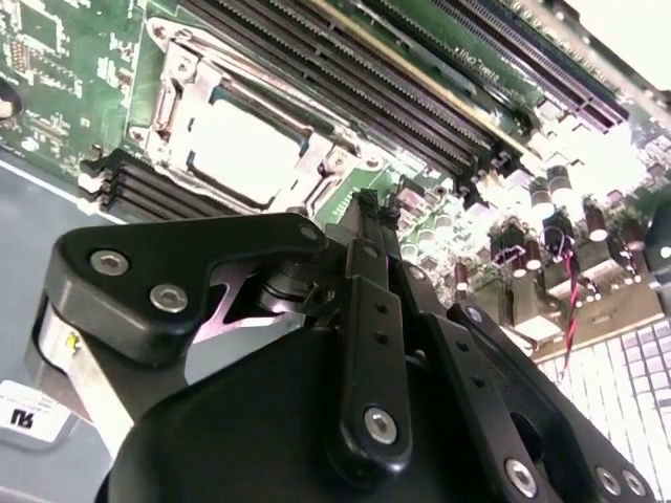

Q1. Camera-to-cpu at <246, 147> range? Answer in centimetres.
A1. The cpu at <246, 147> sits about 17.4cm away.

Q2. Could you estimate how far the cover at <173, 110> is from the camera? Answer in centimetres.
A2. Somewhere near 17.1cm.

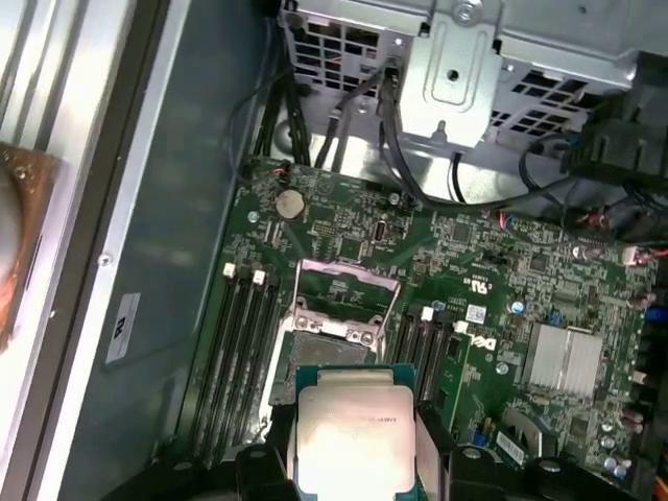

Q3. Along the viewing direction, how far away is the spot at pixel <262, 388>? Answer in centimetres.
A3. 28.7cm or so.

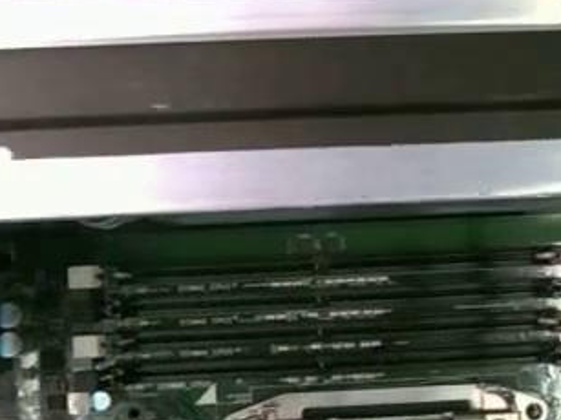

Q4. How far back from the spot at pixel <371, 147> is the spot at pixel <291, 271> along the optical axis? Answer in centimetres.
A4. by 14.6cm

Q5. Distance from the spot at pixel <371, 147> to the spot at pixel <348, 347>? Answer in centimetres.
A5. Looks like 15.2cm.

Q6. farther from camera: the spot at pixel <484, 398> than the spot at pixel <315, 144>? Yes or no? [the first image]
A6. no

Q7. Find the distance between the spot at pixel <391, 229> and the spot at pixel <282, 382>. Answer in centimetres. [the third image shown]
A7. Straight line: 5.9cm.

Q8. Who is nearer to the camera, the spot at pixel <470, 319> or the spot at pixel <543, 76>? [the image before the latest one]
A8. Going with the spot at pixel <543, 76>.

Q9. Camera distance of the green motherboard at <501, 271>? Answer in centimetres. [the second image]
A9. The green motherboard at <501, 271> sits about 29.2cm away.

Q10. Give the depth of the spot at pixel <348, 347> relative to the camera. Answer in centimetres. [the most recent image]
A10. I'd estimate 22.4cm.

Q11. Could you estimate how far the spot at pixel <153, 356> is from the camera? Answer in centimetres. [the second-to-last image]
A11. 22.4cm.

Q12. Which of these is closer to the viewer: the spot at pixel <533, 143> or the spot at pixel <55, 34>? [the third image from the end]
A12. The nearer one is the spot at pixel <533, 143>.

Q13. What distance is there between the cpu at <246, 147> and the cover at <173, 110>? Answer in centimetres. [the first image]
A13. It's about 3.3cm.

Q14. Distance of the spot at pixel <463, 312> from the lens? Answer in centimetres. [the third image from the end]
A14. Looks like 11.7cm.

